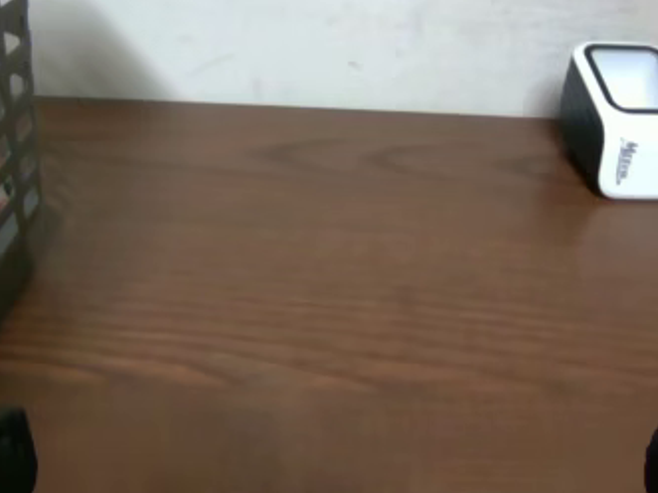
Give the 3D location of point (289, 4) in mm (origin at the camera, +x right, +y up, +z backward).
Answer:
(-34, 209, -549)

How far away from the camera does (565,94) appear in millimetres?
542

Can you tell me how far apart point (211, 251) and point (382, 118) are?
0.819 ft

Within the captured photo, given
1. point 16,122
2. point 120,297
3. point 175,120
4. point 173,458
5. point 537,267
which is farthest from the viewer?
point 175,120

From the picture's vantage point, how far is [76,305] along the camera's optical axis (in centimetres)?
36.0

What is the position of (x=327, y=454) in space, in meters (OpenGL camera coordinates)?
(-0.001, -0.091, -0.288)

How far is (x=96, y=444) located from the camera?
0.286 metres

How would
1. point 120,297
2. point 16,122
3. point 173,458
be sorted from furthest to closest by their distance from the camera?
point 120,297
point 16,122
point 173,458

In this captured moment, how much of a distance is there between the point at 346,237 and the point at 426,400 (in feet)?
0.462

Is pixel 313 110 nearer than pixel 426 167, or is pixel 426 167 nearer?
pixel 426 167

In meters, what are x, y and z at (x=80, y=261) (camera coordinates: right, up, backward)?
(-0.150, -0.009, -0.392)

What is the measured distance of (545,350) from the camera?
348 mm

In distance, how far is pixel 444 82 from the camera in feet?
1.926

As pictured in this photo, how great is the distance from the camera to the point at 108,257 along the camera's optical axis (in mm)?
395

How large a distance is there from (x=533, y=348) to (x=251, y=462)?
16.3cm

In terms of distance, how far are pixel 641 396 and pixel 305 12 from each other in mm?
400

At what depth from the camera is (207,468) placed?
0.917 feet

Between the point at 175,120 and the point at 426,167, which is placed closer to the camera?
the point at 426,167

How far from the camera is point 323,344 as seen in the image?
0.344 meters

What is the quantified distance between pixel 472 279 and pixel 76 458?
238 mm

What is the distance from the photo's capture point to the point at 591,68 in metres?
0.496

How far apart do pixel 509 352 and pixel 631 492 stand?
89mm

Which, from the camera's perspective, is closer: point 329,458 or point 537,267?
point 329,458
